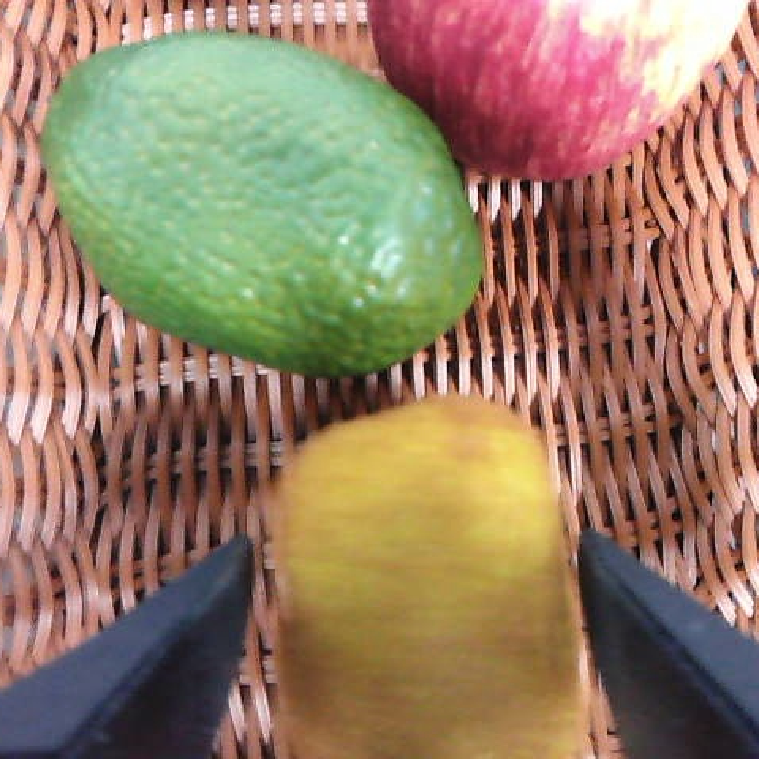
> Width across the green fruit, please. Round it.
~2 inches
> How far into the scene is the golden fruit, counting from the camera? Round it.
~4 inches
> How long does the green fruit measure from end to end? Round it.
~3 inches
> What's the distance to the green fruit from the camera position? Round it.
~5 inches
